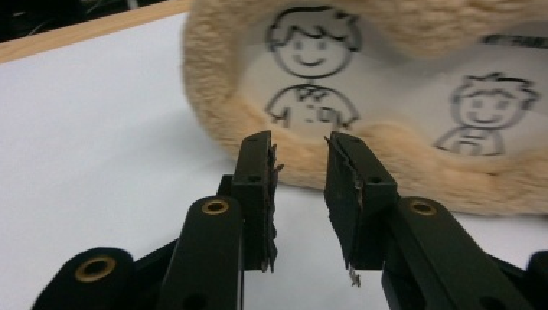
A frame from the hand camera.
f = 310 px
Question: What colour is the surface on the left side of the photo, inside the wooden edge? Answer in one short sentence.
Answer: The surface is white.

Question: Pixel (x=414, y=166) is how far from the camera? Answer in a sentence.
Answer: Its depth is about 15.7 centimetres.

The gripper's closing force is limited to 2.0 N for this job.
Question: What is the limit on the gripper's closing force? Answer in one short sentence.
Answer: The closing force is limited to 2.0 N.

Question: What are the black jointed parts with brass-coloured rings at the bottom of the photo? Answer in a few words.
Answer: The gripper's fingers

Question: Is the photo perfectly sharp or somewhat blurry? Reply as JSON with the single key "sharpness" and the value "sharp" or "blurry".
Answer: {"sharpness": "blurry"}

